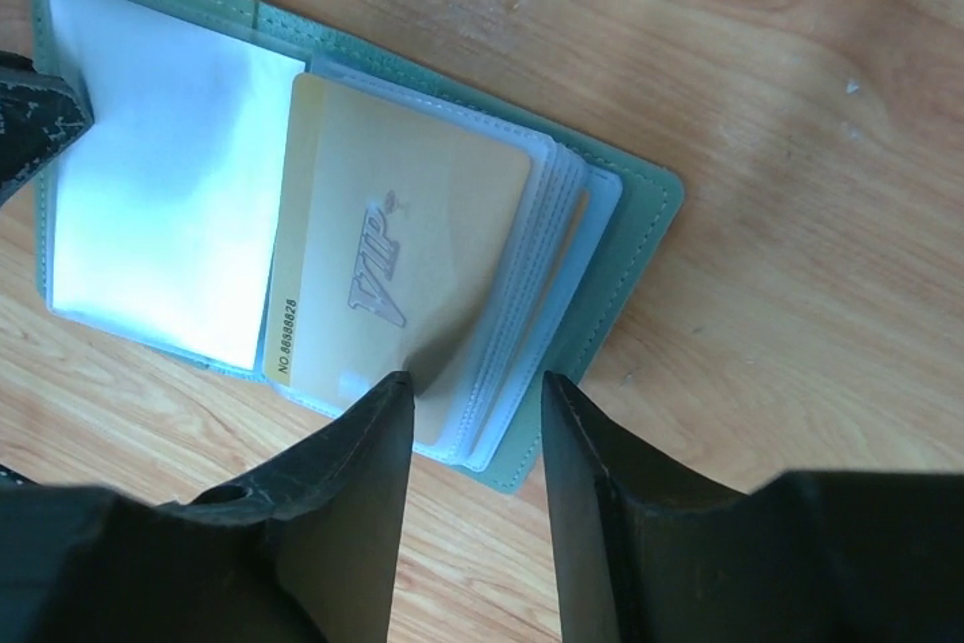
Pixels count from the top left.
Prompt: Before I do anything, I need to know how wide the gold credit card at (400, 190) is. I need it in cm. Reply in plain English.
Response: The physical width of the gold credit card at (400, 190) comes out to 5.5 centimeters.

